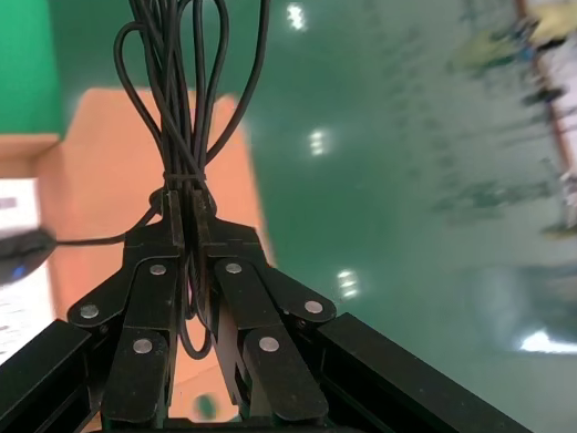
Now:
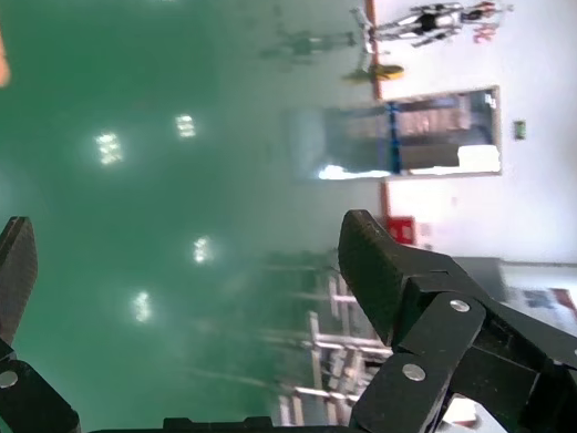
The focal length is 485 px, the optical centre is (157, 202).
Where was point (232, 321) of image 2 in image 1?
out of view
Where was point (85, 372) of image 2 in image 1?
out of view
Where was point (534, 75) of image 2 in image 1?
out of view
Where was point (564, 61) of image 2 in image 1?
out of view
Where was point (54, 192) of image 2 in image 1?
hidden
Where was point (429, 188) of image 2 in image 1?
out of view
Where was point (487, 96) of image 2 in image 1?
out of view
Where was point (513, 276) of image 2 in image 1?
out of view
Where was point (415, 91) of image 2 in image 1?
out of view
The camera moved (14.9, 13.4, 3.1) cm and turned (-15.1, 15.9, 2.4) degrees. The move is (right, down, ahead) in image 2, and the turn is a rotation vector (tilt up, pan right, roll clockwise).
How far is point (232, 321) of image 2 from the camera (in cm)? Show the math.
Match in image 1: out of view, so can't triangulate
Estimated depth ≈ 121.1 cm
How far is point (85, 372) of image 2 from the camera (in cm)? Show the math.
Match in image 1: out of view, so can't triangulate
Estimated depth ≈ 72.9 cm
